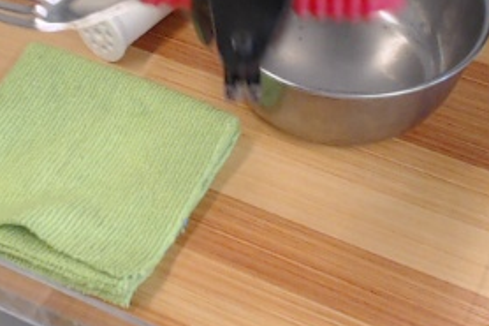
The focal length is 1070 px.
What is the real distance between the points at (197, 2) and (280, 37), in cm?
3.6
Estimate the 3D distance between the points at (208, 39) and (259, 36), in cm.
5.2
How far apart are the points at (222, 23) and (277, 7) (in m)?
0.015
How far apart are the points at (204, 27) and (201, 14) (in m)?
0.009
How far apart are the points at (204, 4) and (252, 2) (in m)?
0.022
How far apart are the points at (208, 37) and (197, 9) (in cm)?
2.4
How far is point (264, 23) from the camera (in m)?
0.274
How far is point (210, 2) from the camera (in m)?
0.294
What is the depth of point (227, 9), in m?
0.276
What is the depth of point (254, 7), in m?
0.275
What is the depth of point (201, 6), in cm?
29.6
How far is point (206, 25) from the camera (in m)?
0.308
